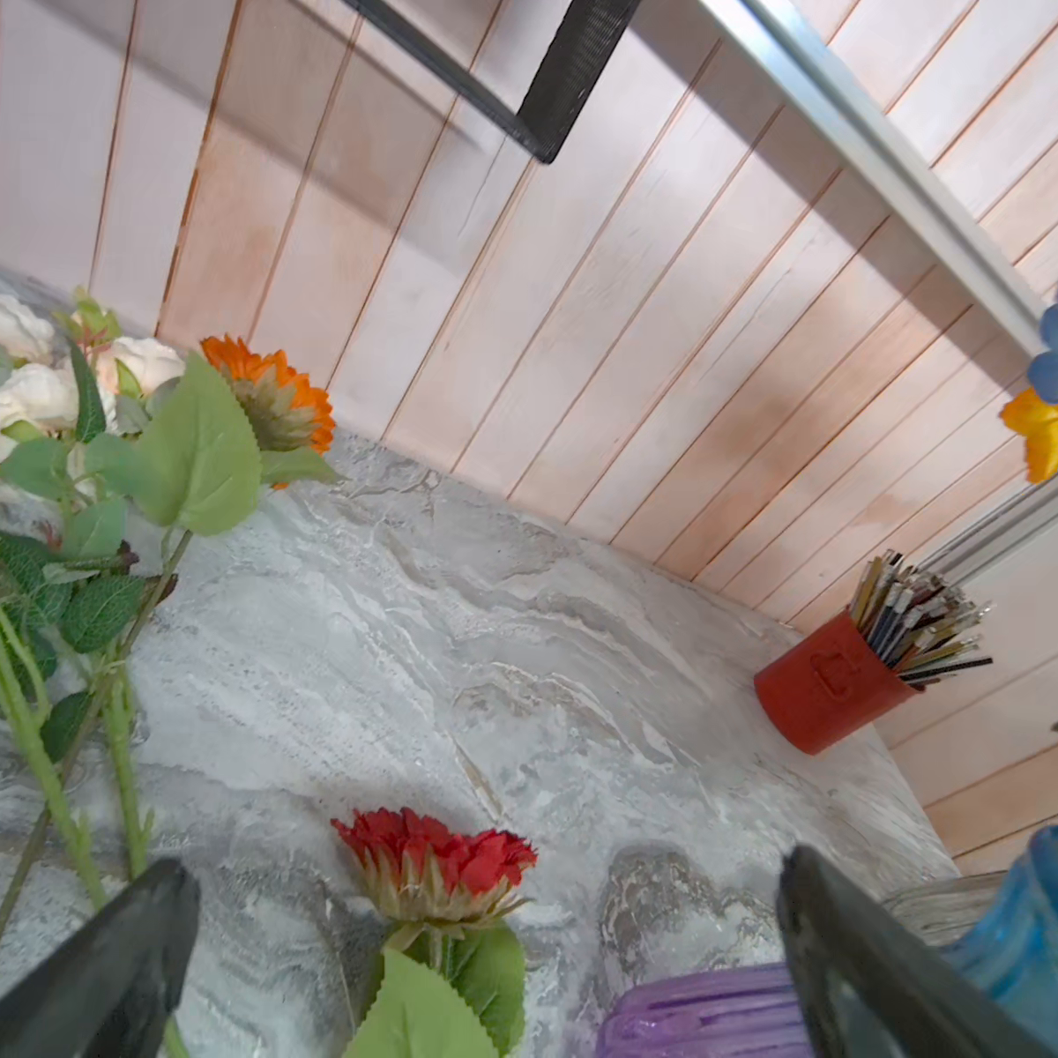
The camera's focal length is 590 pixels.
Operator: To pan the camera from the broad leaf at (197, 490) toward the red flower at (438, 875), which way should it not turn, left or right?
Robot: Left
Operator: If you crop this photo from the top edge downward, is the red flower at (438, 875) the last of the two to be cut away, compared with the red-orange sunflower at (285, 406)?
Robot: Yes
Operator: If the aim is to nudge the broad leaf so it ends up further from the red flower at (438, 875), should the gripper contact the broad leaf on its right or left side from the camera's perspective?
Robot: Right
Operator: If this photo were rotated 180 degrees, which side would the red pencil pot at (826, 689) be on, left or right?
Robot: Left
Operator: Turning the picture 90 degrees clockwise into portrait, which half would hold the red-orange sunflower, the top or bottom?
Robot: Top
Operator: If an editor dragged the two together until they overlapped, respecting occlusion by depth, which of the red-orange sunflower or the red flower at (438, 875) would stay fully visible?
Robot: The red flower
